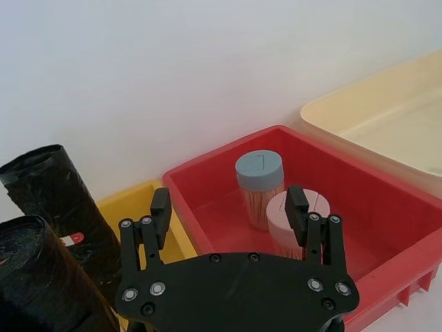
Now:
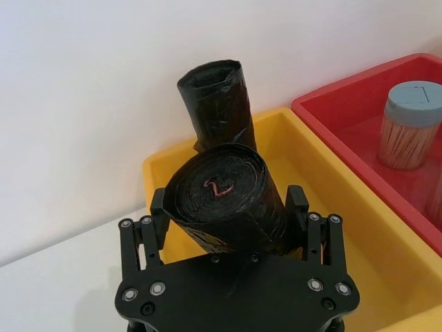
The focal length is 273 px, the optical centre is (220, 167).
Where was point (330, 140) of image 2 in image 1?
[183, 210]
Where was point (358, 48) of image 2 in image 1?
[222, 123]
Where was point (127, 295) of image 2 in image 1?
on the gripper
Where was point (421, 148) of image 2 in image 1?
hidden
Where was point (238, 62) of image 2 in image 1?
[61, 145]
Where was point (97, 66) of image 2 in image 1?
out of view
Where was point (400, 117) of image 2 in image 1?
[245, 183]
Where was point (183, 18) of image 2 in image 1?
[28, 106]
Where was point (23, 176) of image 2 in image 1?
out of view
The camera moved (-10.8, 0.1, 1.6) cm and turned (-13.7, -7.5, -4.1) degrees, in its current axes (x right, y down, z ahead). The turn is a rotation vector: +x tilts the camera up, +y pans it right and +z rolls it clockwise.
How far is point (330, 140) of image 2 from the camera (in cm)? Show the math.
Same point in image 1: (183, 210)
Lens distortion: small
Without the rotation = (183, 210) rotated by (13.7, 7.5, 4.1) degrees = (219, 143)
Disparity in x = 219 - 330 = -111 px
Pixels from centre = 219 - 220 = -1 px
Depth = (focal length × move right - pixels from centre × move ahead) / disparity = (273 × (-10.8) - (-1) × 1.6) / (-111) = (-2948.4 - (-1.6)) / (-111) = -2946.8 / (-111) = 26.5 cm
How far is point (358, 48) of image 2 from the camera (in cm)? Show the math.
Same point in image 1: (222, 123)
Lens distortion: small
Without the rotation = (222, 123) rotated by (13.7, 7.5, 4.1) degrees = (265, 53)
Disparity in x = 265 - 358 = -93 px
Pixels from centre = 265 - 220 = 45 px
Depth = (focal length × move right - pixels from centre × move ahead) / disparity = (273 × (-10.8) - 45 × 1.6) / (-93) = (-2948.4 - 72) / (-93) = -3020.4 / (-93) = 32.5 cm
